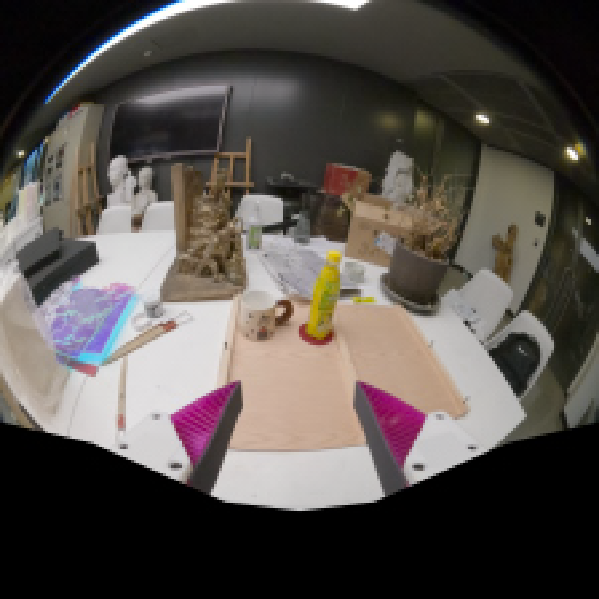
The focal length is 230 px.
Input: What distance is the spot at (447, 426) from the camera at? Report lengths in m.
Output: In camera coordinates, the spot at (447, 426) has a depth of 0.084 meters.
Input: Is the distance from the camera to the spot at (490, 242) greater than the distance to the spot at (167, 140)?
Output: yep
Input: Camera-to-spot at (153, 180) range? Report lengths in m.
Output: The spot at (153, 180) appears at a camera distance of 2.027 meters.
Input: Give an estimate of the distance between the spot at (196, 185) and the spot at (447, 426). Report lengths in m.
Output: The actual distance between the spot at (196, 185) and the spot at (447, 426) is close to 0.985 meters.
